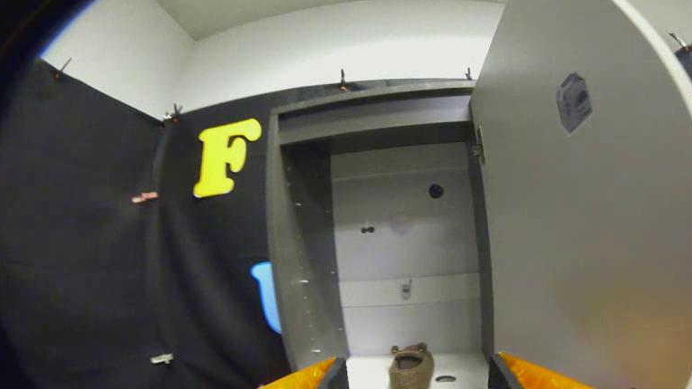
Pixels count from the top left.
Question: Estimate how far from the lens the point at 175,219 is. Round it. Tell me briefly.
Answer: Roughly 95 cm from the viewpoint.

Question: Which object has the greater depth, the point at 382,99 or the point at 297,54? Answer in a sentence.
Answer: The point at 297,54 is farther.

Question: Could you estimate how far the point at 360,54 is from the camera? Round it. Tell me briefly.
Answer: Depth: 108 cm.

